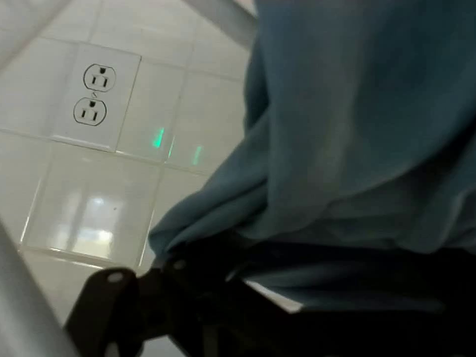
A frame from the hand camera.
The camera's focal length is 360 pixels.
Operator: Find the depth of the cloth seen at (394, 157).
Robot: 3.5in.
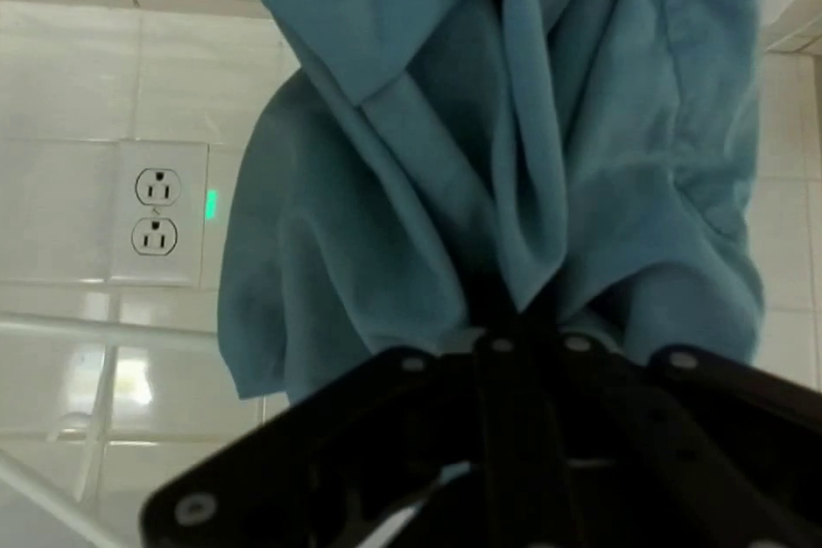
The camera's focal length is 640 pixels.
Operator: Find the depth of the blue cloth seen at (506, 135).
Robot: 5.8in.
